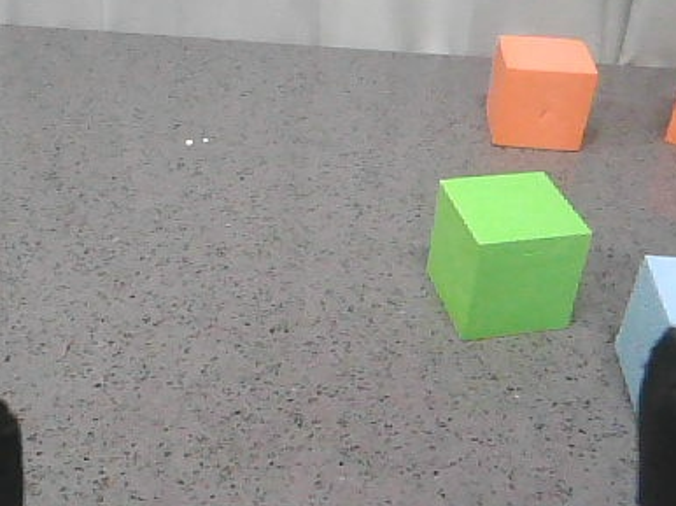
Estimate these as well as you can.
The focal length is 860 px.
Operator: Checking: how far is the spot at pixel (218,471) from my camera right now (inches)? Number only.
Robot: 14.5
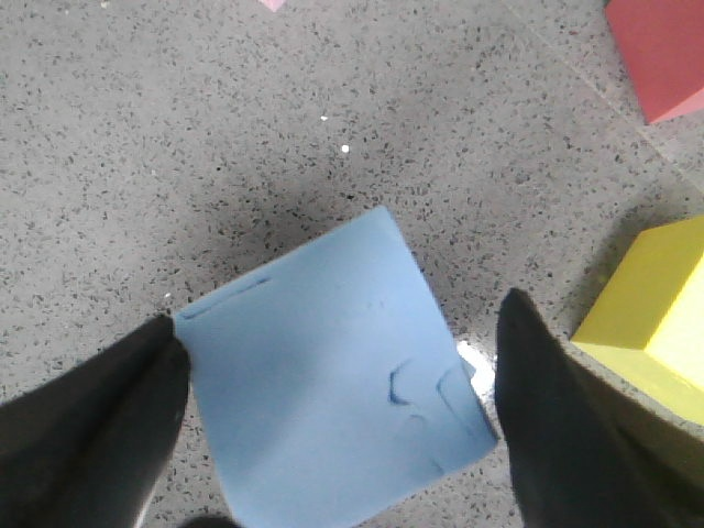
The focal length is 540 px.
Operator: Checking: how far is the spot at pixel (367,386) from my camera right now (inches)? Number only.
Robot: 4.6
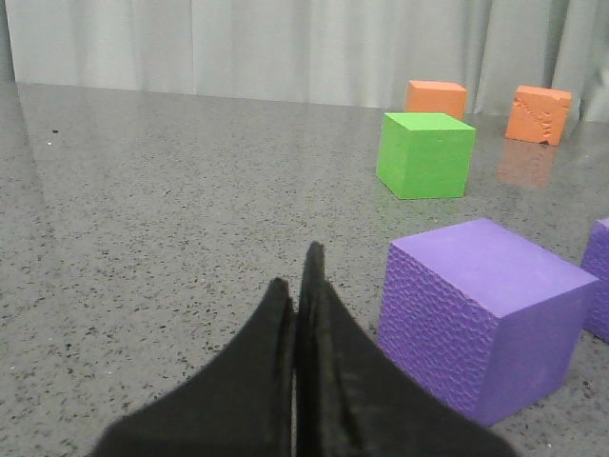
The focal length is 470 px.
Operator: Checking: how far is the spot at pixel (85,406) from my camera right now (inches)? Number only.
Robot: 7.4
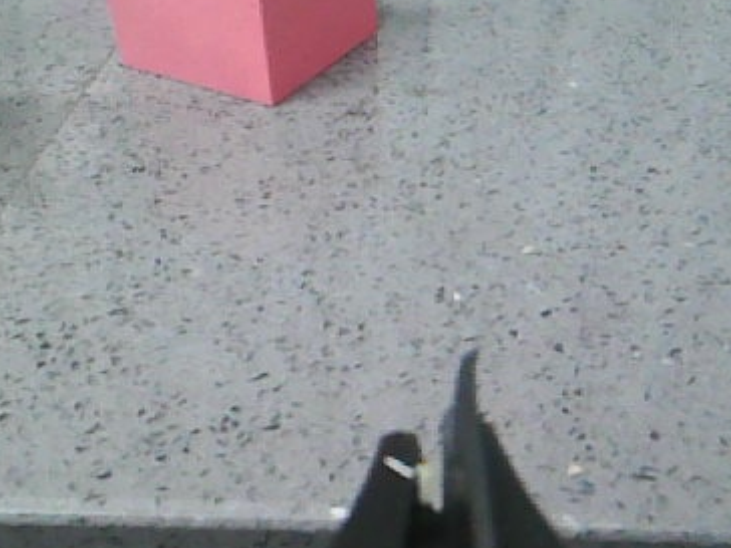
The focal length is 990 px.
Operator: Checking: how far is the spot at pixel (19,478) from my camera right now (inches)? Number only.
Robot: 7.3
